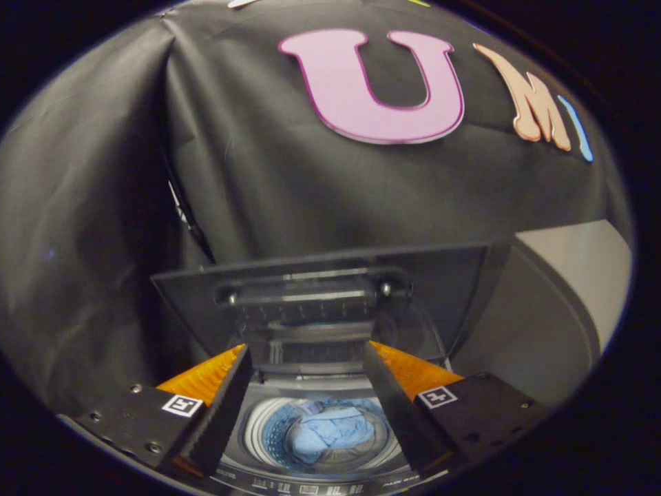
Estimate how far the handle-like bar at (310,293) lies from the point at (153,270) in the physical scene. Approximately 24.9cm.
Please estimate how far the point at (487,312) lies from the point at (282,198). Approximately 50.5cm.
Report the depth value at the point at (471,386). Approximately 6.5cm.
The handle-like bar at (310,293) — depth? Approximately 20.0cm.
